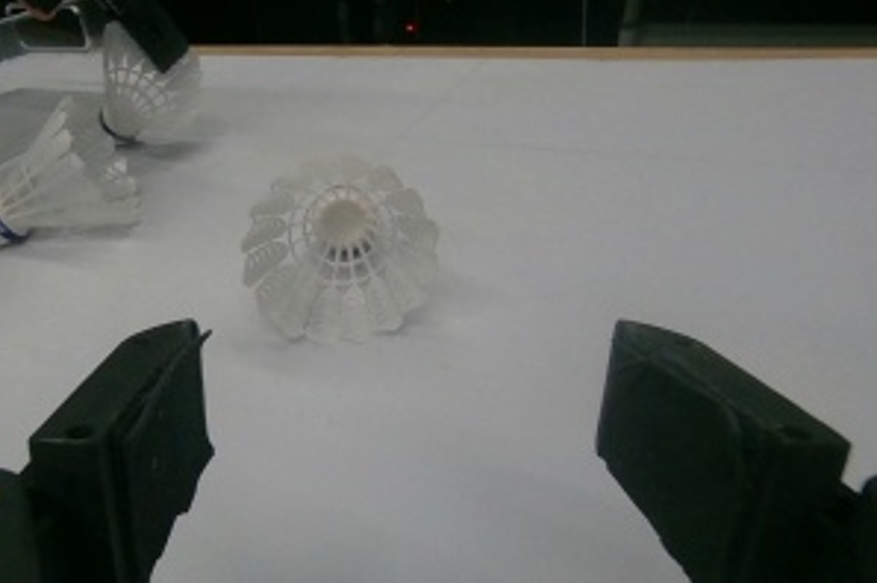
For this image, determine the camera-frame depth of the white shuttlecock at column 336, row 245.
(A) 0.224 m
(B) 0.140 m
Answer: A
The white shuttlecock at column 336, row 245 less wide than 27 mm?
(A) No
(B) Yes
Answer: A
